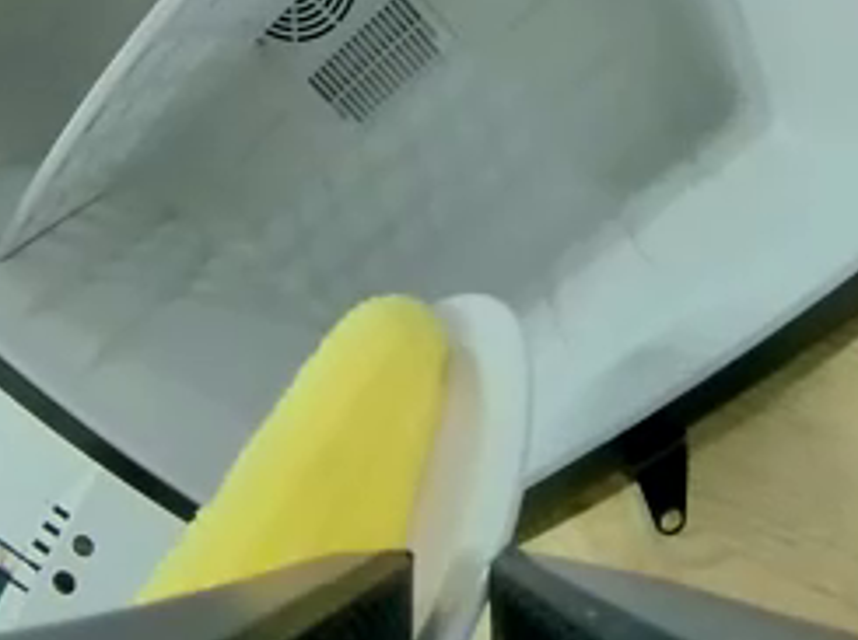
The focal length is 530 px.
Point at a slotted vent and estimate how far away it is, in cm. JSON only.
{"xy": [397, 40], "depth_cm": 33.8}
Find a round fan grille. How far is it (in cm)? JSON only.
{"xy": [327, 5], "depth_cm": 31.5}
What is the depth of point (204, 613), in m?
0.07
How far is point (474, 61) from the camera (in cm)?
34.8
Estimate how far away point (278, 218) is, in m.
0.39
